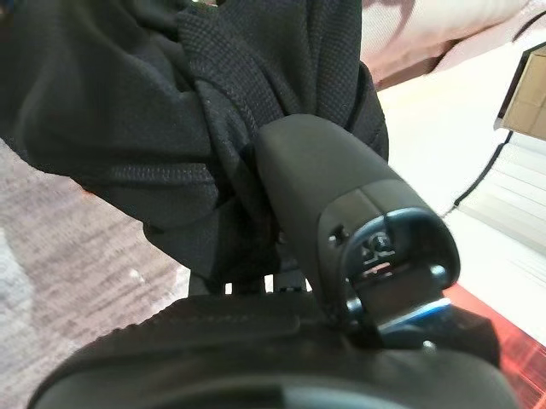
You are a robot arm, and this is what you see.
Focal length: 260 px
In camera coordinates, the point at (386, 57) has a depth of 0.582 m.
